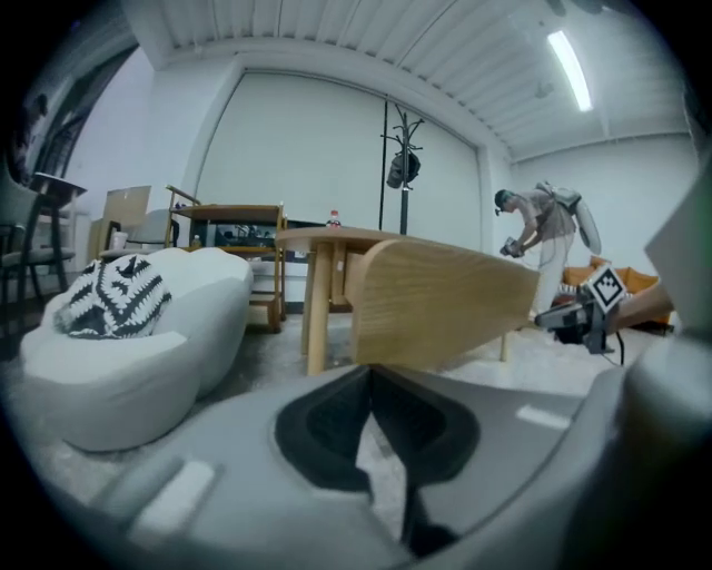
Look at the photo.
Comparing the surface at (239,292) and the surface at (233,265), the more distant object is the surface at (233,265).
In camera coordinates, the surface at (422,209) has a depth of 69.1 inches.
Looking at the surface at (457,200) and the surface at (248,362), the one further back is the surface at (457,200).
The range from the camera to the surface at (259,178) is 45.2 inches.
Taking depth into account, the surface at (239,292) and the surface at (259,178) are 49.6 inches apart.
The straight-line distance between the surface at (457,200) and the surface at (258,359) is 101.4 inches.
